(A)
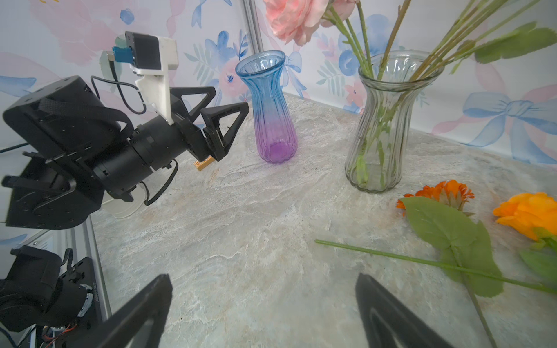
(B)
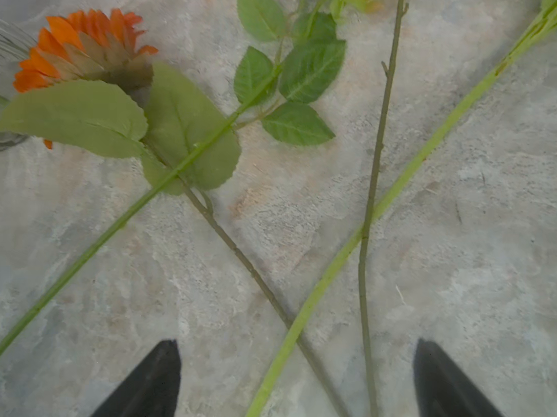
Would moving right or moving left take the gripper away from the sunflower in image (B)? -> Right.
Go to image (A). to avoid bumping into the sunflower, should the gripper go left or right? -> Left.
